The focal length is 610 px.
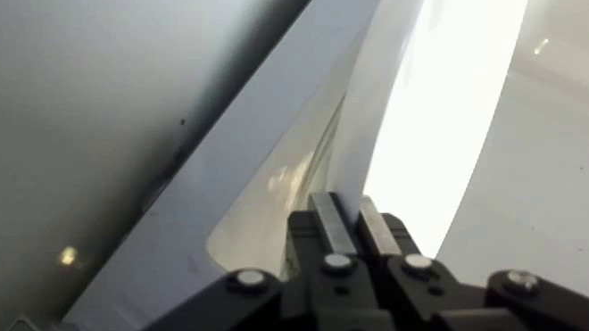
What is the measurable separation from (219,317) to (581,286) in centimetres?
42.9

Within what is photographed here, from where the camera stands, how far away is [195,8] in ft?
0.720

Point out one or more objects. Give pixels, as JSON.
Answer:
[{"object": "white plate", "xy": [458, 63]}]

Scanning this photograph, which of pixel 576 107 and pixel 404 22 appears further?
pixel 576 107

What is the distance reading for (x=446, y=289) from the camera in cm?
12.5

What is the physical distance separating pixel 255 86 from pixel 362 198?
0.325 feet

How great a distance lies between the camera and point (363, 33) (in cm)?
25.8

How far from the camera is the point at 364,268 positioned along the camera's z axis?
13.1 centimetres

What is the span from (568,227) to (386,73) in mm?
373

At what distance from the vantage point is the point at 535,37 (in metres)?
0.486

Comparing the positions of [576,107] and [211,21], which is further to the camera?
[576,107]

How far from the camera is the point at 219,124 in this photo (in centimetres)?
24.8

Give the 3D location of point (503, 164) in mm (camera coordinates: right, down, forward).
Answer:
(164, -1, 508)

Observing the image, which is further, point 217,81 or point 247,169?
point 217,81

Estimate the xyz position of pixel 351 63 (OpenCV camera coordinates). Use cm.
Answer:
(2.3, -4.3, 26.3)

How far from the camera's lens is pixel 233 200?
0.778 ft

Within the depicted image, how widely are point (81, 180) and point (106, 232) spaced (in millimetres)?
41

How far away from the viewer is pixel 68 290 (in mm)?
247
